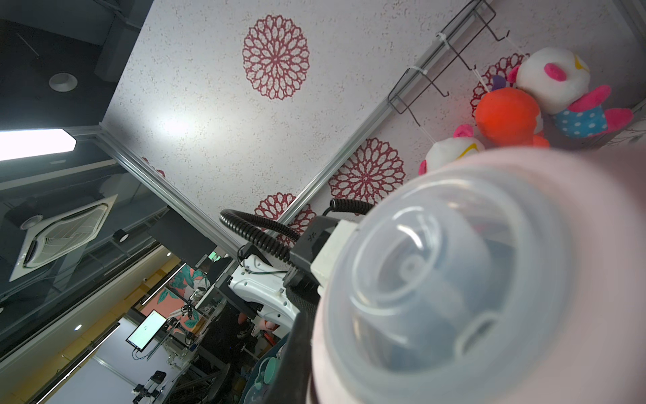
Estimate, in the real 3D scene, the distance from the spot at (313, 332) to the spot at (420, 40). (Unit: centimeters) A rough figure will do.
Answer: Roughly 61 cm in a straight line.
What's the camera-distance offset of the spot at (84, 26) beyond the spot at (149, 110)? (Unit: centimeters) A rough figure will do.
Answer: Depth difference is 125 cm.
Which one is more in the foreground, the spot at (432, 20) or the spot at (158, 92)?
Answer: Going with the spot at (432, 20).
